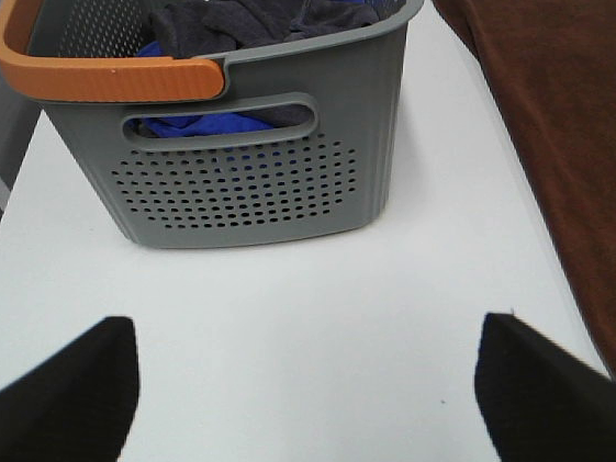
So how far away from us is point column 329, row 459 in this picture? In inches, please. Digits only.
13.7
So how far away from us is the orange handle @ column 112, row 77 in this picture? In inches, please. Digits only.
11.7
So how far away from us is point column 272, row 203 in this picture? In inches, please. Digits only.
16.1
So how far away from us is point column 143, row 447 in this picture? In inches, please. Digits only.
14.3
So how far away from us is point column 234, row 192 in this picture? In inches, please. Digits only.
15.4
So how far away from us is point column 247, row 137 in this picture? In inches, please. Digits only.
13.6
